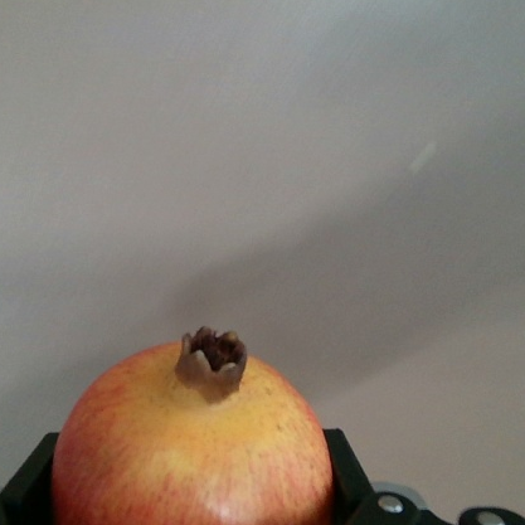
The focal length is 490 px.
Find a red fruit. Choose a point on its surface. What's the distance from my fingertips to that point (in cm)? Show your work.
Where the fingertips would meet: pixel (195, 443), depth: about 16.4 cm
Red fruit: pixel (191, 460), depth: about 10.4 cm
Forward = object depth - fingertip depth = 10.4 - 16.4 = -6.0 cm
Right of the fingertips: about 0.3 cm
Down from the fingertips: about -1.8 cm
Total distance = sqrt(forward^2 + right^2 + down^2) = sqrt((-6.0)^2 + 0.3^2 + (-1.8)^2) = 6.3 cm
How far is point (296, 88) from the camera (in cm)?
20.1
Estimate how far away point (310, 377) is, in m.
0.23
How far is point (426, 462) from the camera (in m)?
0.24
